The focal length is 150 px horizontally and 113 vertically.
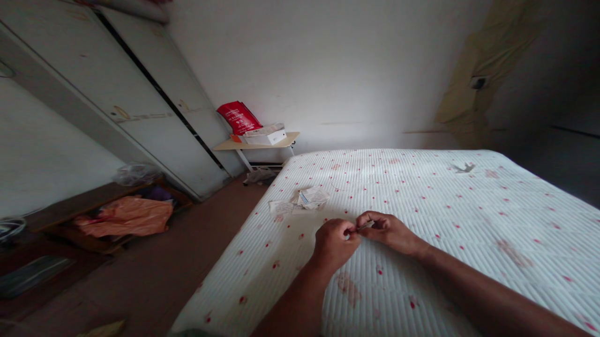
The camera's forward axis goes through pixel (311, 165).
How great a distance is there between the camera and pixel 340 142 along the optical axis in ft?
4.46

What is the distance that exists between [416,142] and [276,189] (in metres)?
1.20

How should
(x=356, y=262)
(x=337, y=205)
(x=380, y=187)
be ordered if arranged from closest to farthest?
(x=356, y=262)
(x=337, y=205)
(x=380, y=187)

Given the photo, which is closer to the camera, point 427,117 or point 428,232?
point 428,232

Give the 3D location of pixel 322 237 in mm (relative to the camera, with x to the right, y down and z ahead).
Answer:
(20, 177, 275)

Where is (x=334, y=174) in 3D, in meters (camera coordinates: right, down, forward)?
(0.090, 0.039, 0.583)

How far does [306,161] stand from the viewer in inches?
27.33

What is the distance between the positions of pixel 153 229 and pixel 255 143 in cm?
118.2

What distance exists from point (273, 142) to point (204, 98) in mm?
931

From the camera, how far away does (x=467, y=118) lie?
39.04 inches

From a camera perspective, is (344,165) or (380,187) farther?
(344,165)

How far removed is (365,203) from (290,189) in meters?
0.26

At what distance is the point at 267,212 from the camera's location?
17.73 inches

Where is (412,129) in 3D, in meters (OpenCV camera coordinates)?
(0.761, -0.372, 1.110)

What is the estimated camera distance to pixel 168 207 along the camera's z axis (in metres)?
1.22

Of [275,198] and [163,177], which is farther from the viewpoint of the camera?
[163,177]

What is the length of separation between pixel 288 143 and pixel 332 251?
1173 millimetres

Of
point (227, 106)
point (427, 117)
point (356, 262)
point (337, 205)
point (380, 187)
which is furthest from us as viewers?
point (227, 106)

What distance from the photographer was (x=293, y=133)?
139.9 cm

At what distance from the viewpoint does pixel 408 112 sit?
1.05m

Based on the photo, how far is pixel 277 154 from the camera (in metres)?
1.74

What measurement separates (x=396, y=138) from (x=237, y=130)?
1.35 meters

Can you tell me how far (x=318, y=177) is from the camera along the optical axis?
58.1 cm
